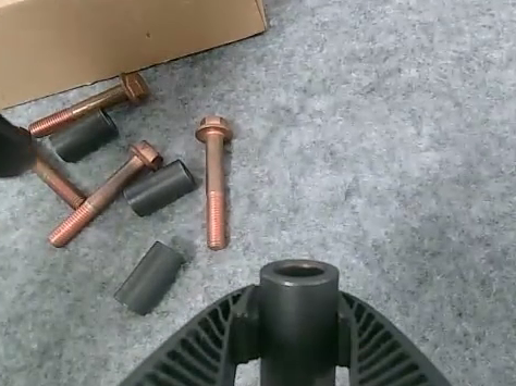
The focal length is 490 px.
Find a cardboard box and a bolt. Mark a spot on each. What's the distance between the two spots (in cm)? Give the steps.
Cardboard box: pixel (56, 26), depth ~ 26.4 cm
Bolt: pixel (145, 157), depth ~ 26.9 cm
Offset in the image plane ~ 8.3 cm
Depth offset = 26.9 - 26.4 = 0.5 cm
Straight-line distance = sqrt(offset in the image plane**2 + depth offset**2) = sqrt(8.3**2 + 0.5**2) = 8.3 cm
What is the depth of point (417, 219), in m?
0.25
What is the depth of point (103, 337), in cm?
24.6
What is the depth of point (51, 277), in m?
0.26
